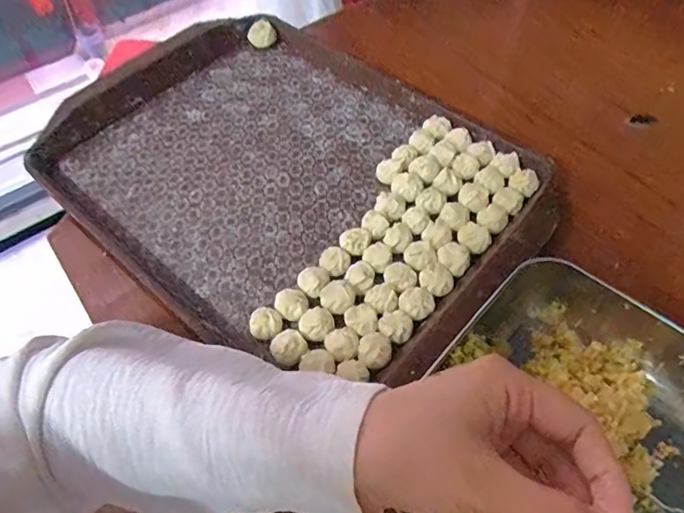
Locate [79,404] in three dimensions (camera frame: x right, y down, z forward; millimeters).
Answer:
(-144, 81, 273)

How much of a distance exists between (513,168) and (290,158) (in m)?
0.196

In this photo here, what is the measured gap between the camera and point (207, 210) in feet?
1.388

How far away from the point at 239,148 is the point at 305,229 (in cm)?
11.6

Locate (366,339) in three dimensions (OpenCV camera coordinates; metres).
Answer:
(0.017, 0.056, 0.339)

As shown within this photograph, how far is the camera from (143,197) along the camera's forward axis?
0.432 meters

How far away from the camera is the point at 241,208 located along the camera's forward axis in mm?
424

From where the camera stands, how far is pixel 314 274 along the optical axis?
36.9cm

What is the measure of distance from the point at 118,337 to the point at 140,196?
162mm

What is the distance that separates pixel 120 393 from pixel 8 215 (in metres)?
1.421

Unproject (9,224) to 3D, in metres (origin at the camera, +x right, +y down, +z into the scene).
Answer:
(-0.954, -0.093, 1.424)

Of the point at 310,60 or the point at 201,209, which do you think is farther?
the point at 310,60

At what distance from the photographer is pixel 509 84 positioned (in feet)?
2.497

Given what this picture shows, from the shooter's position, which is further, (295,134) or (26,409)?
(295,134)

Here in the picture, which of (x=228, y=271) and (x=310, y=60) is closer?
(x=228, y=271)

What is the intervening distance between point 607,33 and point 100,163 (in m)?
0.789

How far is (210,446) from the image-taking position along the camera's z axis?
24.2cm

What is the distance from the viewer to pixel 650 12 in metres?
0.820

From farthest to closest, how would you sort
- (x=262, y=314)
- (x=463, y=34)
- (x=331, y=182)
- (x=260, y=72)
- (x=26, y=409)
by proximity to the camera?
(x=463, y=34) → (x=260, y=72) → (x=331, y=182) → (x=262, y=314) → (x=26, y=409)

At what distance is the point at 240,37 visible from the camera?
1.807 ft

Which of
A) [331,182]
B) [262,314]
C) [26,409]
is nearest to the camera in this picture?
[26,409]

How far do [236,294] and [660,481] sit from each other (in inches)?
11.82

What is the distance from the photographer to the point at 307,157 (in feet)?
1.489
